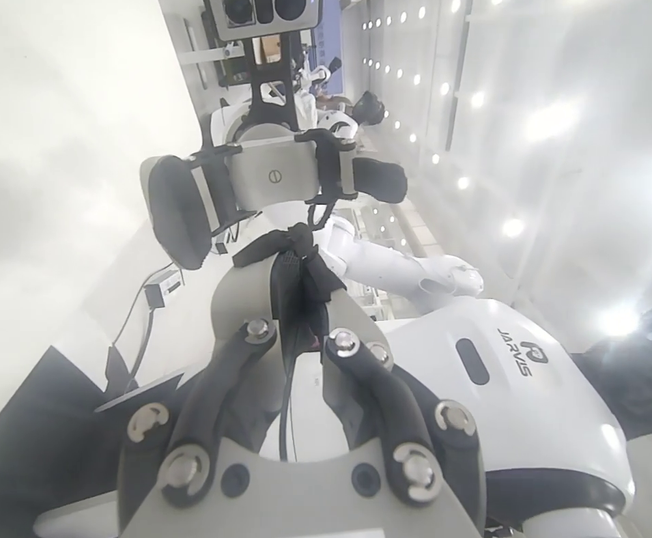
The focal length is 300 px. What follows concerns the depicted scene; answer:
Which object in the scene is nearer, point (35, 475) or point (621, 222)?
point (35, 475)

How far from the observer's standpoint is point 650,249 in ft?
10.34

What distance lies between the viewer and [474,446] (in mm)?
72

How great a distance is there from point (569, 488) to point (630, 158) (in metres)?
4.17

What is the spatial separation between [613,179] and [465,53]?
316.6cm

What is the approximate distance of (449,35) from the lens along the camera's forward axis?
534.0cm

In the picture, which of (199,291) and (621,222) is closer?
(199,291)

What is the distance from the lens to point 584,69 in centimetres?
346.9

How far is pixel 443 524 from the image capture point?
0.06 m

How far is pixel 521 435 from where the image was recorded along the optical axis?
1.233 ft

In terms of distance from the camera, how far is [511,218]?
4.68 m

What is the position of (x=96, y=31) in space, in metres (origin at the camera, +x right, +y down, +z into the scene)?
(-0.335, -0.347, 0.417)

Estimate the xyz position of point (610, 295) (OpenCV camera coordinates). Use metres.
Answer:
(3.111, 0.287, 3.555)

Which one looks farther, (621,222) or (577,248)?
(577,248)

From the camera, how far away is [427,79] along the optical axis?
19.944 feet

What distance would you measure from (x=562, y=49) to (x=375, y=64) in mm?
3996

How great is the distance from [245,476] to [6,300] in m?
0.34

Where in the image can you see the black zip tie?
[299,240]
